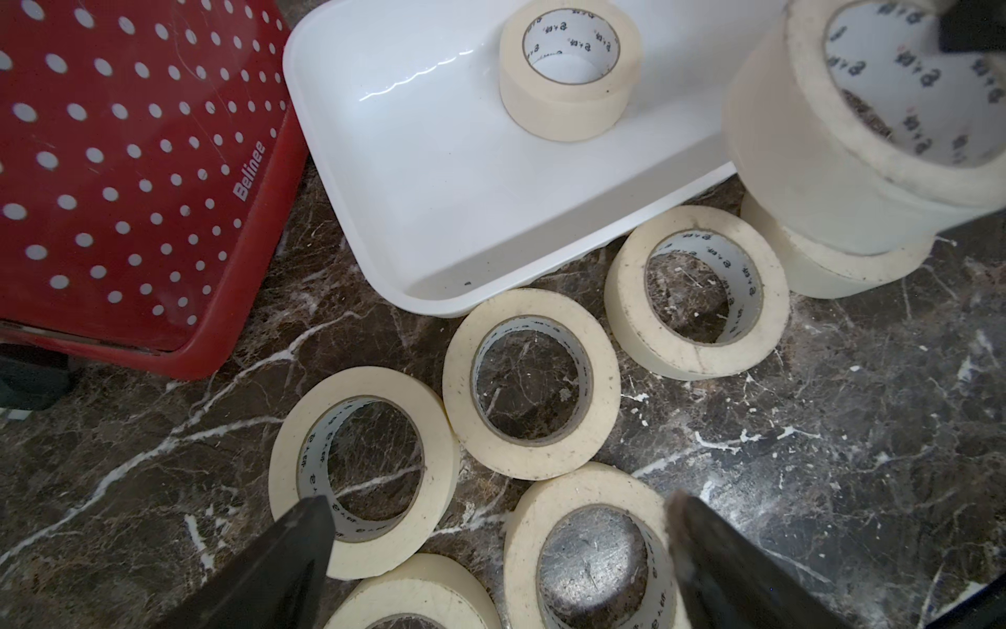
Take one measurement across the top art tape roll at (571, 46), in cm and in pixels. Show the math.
Physical span ≈ 11.1 cm
Opposite edges: (500, 70), (640, 70)
Span in pixels = 640 - 500 = 140 px
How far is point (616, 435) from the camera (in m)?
0.256
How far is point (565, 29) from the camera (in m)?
0.313
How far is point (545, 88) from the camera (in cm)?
27.2
